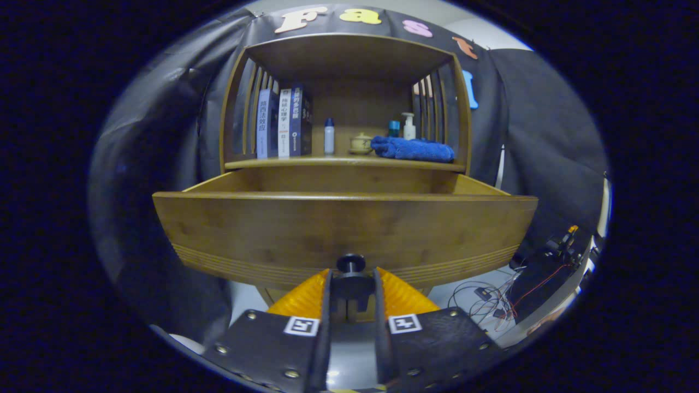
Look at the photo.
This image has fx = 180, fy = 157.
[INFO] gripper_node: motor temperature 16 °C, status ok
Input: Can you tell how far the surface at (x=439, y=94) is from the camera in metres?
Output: The z-distance from the camera to the surface at (x=439, y=94) is 0.399 m.
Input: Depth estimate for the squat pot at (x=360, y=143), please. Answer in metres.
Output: Seen from the camera, the squat pot at (x=360, y=143) lies at a depth of 0.522 m.
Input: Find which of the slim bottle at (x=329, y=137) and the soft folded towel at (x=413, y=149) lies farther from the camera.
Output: Given the slim bottle at (x=329, y=137) and the soft folded towel at (x=413, y=149), the farther one from the lens is the slim bottle.
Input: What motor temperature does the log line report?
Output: The log line reports a motor temperature of 16 °C.
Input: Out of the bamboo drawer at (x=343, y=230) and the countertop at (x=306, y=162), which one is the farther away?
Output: Comparing the countertop at (x=306, y=162) and the bamboo drawer at (x=343, y=230), the more distant object is the countertop.
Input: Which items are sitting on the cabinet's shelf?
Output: The shelf holds some books, a few bottles, a small squat pot and a blue cloth.
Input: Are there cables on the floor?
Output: Yes, on the right side.
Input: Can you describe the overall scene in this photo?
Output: A gripper with orange fingers is in front of a wooden cabinet whose wide drawer is pulled open. Books, bottles and other small items sit on the shelf above it. Dark fabric hangs behind the cabinet, with colourful letters along the top.
